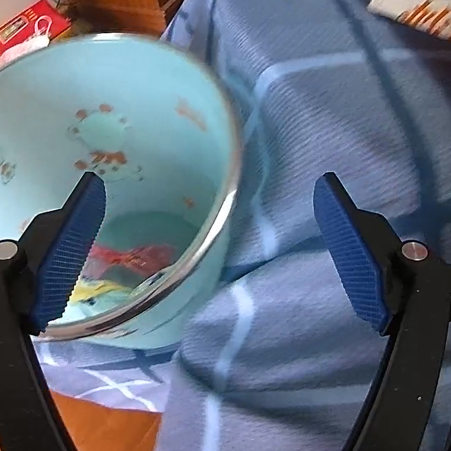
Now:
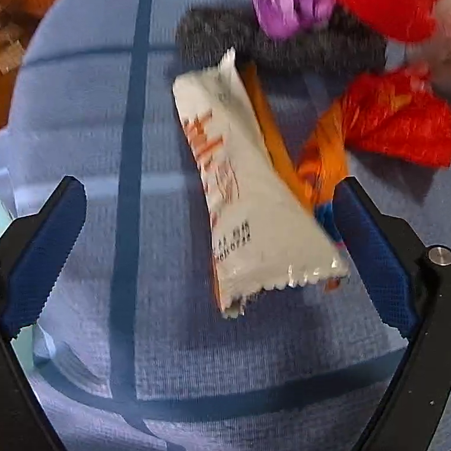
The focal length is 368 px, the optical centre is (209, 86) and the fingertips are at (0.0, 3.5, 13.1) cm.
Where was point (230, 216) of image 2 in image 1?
out of view
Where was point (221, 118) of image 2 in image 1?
[441, 1]
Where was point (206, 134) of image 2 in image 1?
[432, 11]
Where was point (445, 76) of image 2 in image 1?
out of view
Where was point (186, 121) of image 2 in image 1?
[404, 13]
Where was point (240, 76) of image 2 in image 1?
out of view
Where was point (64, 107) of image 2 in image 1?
[285, 11]
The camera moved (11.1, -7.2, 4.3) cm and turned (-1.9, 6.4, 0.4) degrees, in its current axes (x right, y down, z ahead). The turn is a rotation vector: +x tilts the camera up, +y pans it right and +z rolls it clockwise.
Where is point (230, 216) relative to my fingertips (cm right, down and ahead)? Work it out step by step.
Match in image 1: out of view, so can't triangulate
Depth ≈ 10.3 cm
Right of the camera ≈ 0.6 cm
Down from the camera ≈ 3.8 cm
Offset = (right, down, depth) - fingertips = (0.6, 3.8, 10.3) - (0.0, 3.5, 13.1) = (0.6, 0.3, -2.8) cm
If I closed now, would that point be between the fingertips? maybe
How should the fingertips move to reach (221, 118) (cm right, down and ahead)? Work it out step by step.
Match in image 1: (441, 1)
Lens distortion: too large to triangulate
Depth ≈ 15.5 cm
Right of the camera = (x - centre x) * depth / focal length = (221 - 209) * 15.5 / 368 = 0.5 cm
Down from the camera = (y - centre y) * depth / focal length = (118 - 86) * 15.5 / 368 = 1.3 cm
Offset = (right, down, depth) - fingertips = (0.5, 1.3, 15.5) - (0.0, 3.5, 13.1) = (0.5, -2.2, 2.4) cm
If I closed now, would that point be between the fingertips? no
